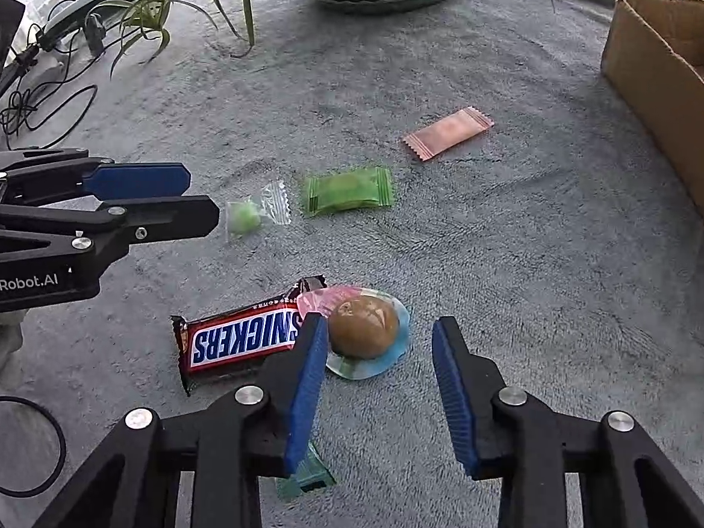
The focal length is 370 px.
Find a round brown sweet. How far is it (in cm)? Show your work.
Pixel: (365, 325)
Opposite edges: (363, 296), (363, 358)
Size in pixels = 358 - 296 = 62 px
Real size ~ 2.6 cm
Distance = focal length * real size / size in pixels = 370 * 2.6 / 62 = 15.5 cm
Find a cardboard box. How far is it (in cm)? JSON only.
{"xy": [666, 47], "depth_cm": 13.4}
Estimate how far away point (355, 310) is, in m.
0.15
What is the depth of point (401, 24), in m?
0.27
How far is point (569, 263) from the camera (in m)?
0.15
